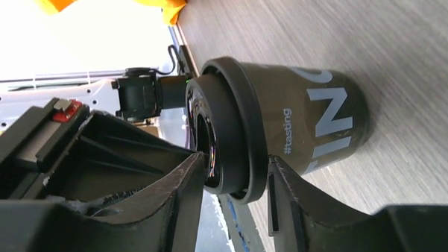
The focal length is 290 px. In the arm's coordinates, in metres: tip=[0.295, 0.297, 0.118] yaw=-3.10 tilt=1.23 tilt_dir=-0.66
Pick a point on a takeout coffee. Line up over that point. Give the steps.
Takeout coffee: at (320, 122)
Spot straight below the gripper: (314, 148)
Error right in the image ≈ 0.003 m
Error up in the image ≈ 0.016 m
Image right, in the arm's axes = (cos(yaw), sin(yaw)) = (cos(-3.10), sin(-3.10)) = (-0.999, -0.042)
Image up, in the arm's axes = (-sin(yaw), cos(yaw)) = (0.042, -0.999)
Move = error right × image right + error up × image up = 0.003 × (-0.999, -0.042) + 0.016 × (0.042, -0.999) = (-0.002, -0.016) m
Target = tip + move = (0.295, 0.297) + (-0.002, -0.016) = (0.293, 0.281) m
Distance to move = √((-0.002)² + (-0.016)²) = 0.016 m
Lined up to begin with (within 0.02 m)? 0.016 < 0.02, so yes
